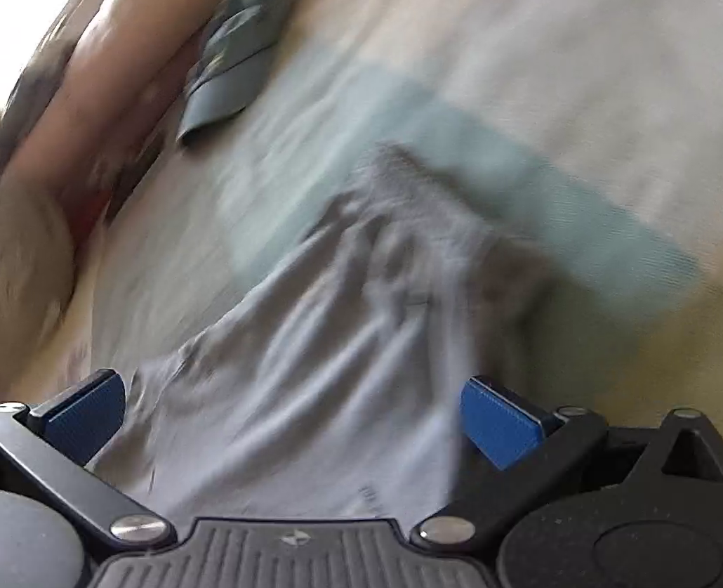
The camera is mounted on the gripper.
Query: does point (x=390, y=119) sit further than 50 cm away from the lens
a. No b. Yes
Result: a
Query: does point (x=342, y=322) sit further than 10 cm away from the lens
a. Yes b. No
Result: a
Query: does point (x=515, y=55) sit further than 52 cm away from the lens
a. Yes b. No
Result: b
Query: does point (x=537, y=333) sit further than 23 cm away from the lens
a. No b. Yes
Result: a
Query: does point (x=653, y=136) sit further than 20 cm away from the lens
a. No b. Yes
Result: a
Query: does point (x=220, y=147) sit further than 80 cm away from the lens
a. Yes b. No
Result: b
